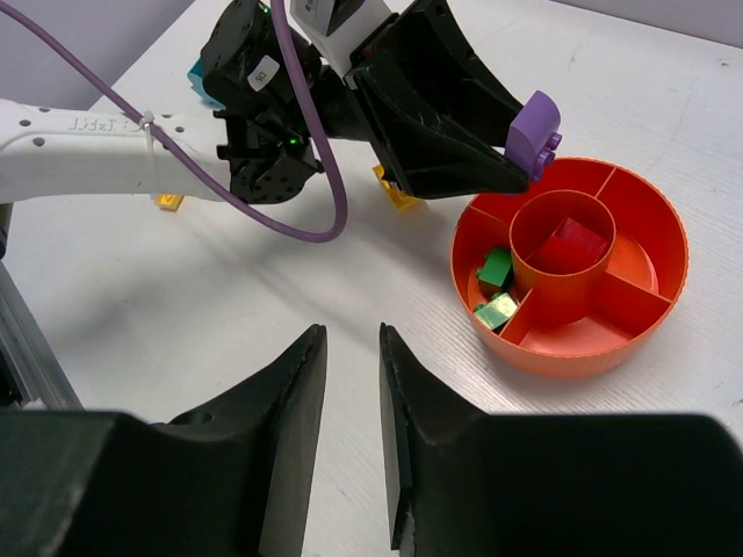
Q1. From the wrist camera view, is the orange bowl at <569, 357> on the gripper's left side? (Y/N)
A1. N.

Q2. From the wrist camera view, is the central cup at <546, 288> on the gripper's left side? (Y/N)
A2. N.

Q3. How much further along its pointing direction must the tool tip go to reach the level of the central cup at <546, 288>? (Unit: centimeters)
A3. Close to 10.2cm.

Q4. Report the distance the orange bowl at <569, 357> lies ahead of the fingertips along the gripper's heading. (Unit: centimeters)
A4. Approximately 6.2cm.

